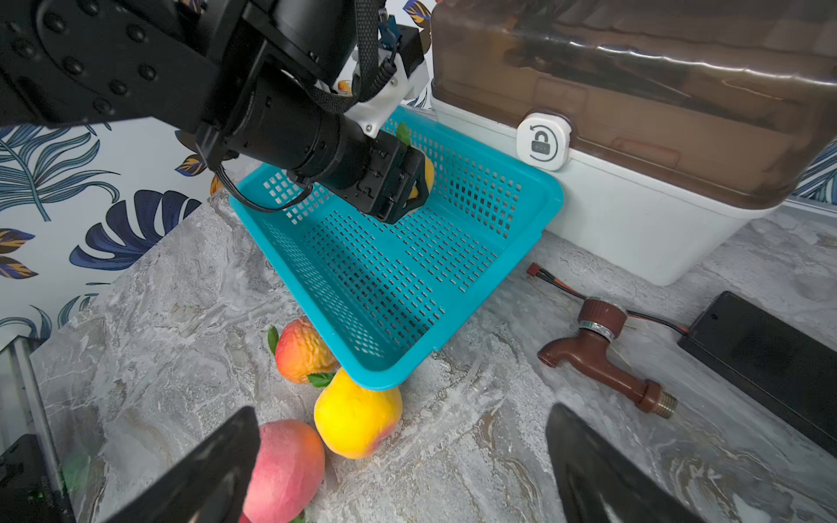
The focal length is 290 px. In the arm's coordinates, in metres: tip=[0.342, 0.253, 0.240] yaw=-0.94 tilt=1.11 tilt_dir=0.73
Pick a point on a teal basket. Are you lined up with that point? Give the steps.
Teal basket: pixel (388, 287)
Spot straight below the gripper: (450, 465)
Error right in the picture ≈ -0.069 m
Error up in the picture ≈ 0.185 m
Picture right, in the arm's axes = (cos(yaw), sin(yaw)) = (cos(-0.94), sin(-0.94)) = (0.590, -0.808)
Picture up, in the arm's axes = (-sin(yaw), cos(yaw)) = (0.808, 0.590)
Move = error right × picture right + error up × picture up = -0.069 × (0.590, -0.808) + 0.185 × (0.808, 0.590) = (0.109, 0.165) m
New position = tip + move = (0.342, 0.253) + (0.109, 0.165) = (0.451, 0.418) m
Length of the move = √(0.109² + 0.165²) = 0.198 m
Lined up (within 0.02 m)? 0.198 ≥ 0.02, so no
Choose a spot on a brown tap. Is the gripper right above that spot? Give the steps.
Brown tap: pixel (603, 317)
Spot straight below the gripper: (450, 465)
Error right in the picture ≈ 0.157 m
Error up in the picture ≈ 0.110 m
Picture right, in the arm's axes = (cos(yaw), sin(yaw)) = (cos(-0.94), sin(-0.94)) = (0.590, -0.808)
Picture up, in the arm's axes = (-sin(yaw), cos(yaw)) = (0.808, 0.590)
Move = error right × picture right + error up × picture up = 0.157 × (0.590, -0.808) + 0.110 × (0.808, 0.590) = (0.182, -0.062) m
New position = tip + move = (0.342, 0.253) + (0.182, -0.062) = (0.524, 0.191) m
Length of the move = √(0.182² + (-0.062)²) = 0.192 m
Lined up (within 0.02 m)? 0.192 ≥ 0.02, so no
